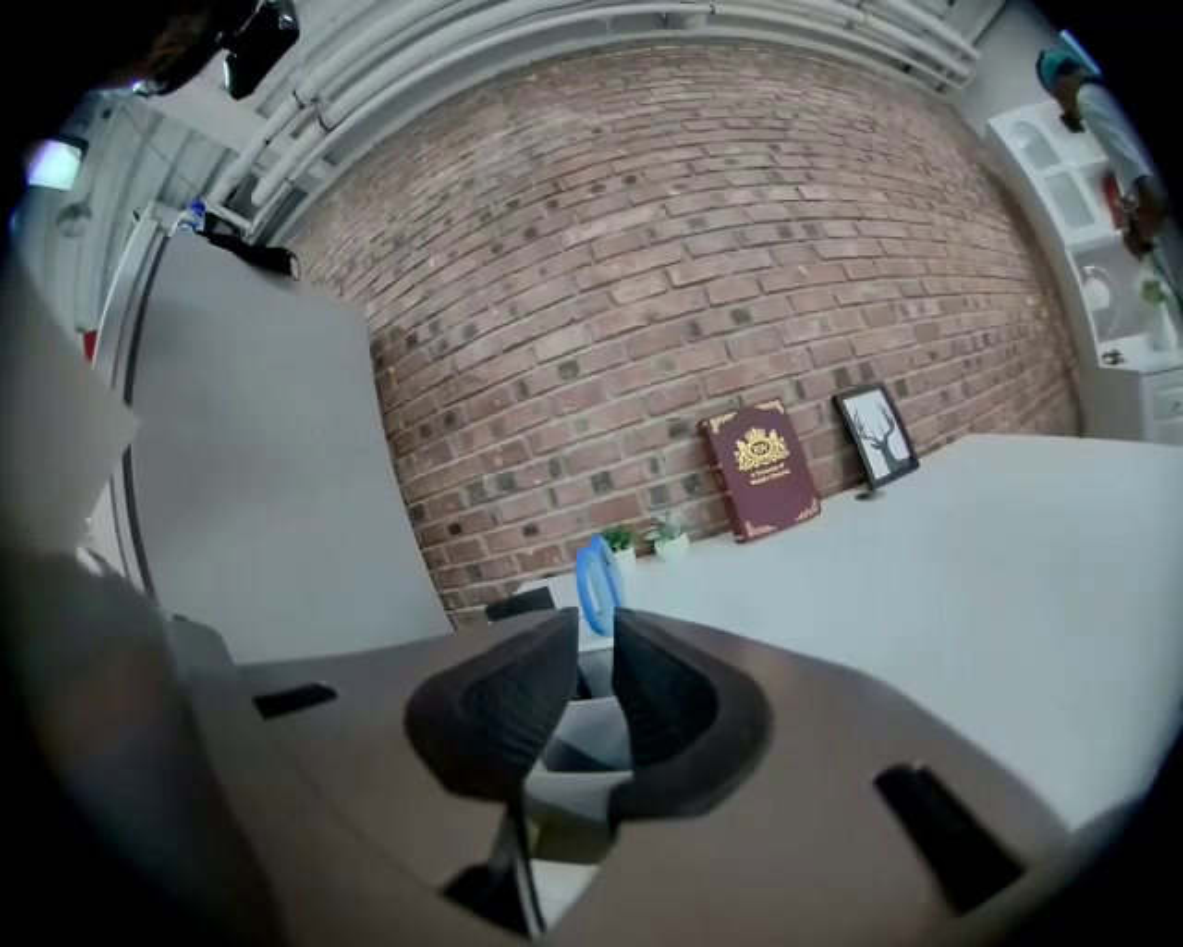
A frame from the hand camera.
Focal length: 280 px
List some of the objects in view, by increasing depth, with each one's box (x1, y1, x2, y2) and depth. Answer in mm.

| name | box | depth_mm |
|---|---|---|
| maroon book | [699, 400, 821, 542] | 446 |
| small potted plant | [645, 510, 689, 562] | 473 |
| small potted plant | [603, 525, 636, 572] | 506 |

